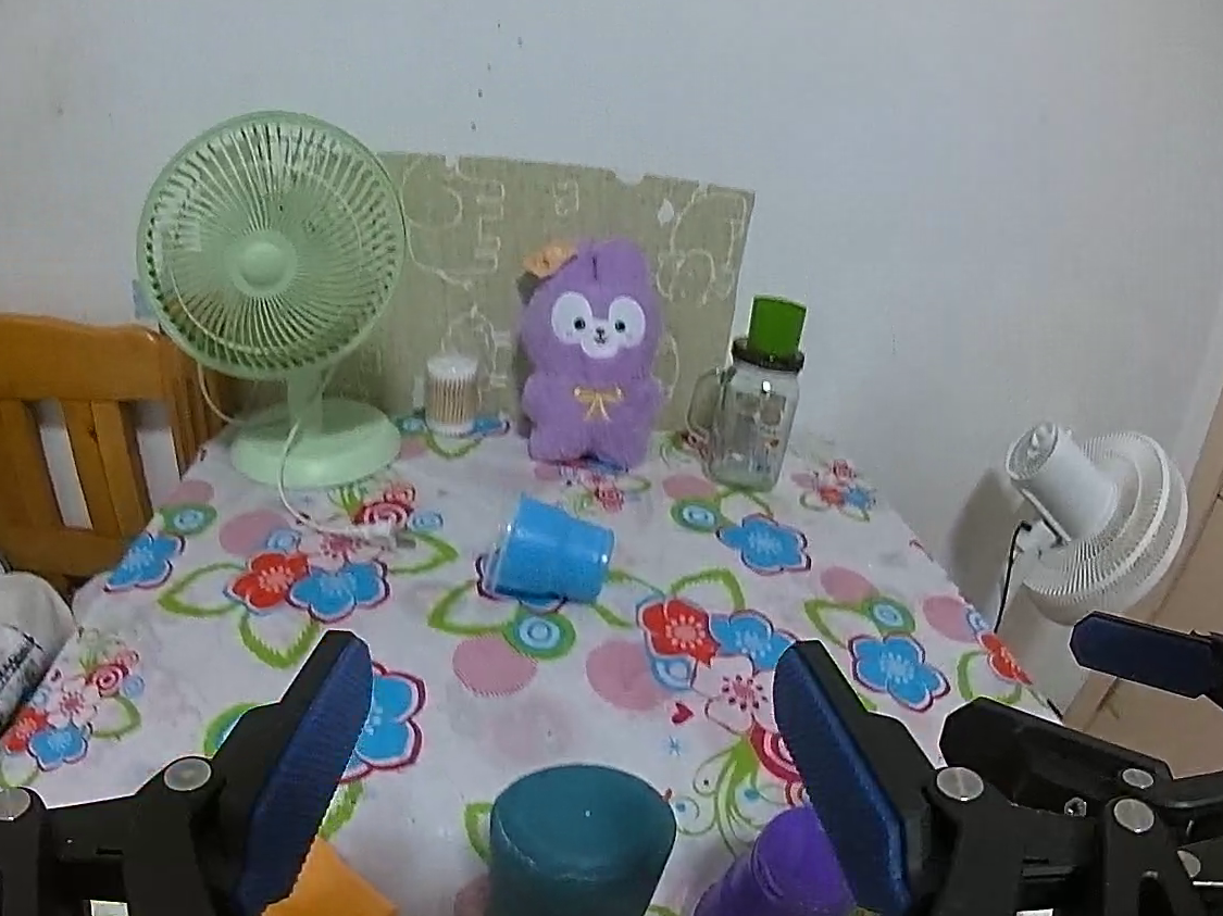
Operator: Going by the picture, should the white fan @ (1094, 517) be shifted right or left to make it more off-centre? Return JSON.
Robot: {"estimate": "right"}
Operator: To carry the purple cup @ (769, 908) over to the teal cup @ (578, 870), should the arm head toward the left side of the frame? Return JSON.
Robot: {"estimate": "yes"}
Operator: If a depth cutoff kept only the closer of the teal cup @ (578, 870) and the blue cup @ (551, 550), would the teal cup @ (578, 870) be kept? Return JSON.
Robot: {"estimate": "yes"}
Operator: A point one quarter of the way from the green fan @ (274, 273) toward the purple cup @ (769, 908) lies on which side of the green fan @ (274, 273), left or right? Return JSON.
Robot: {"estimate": "right"}
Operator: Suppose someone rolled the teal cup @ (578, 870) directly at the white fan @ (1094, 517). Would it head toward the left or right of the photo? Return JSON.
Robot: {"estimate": "right"}
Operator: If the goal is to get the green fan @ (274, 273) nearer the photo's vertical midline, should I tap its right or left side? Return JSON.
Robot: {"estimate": "left"}
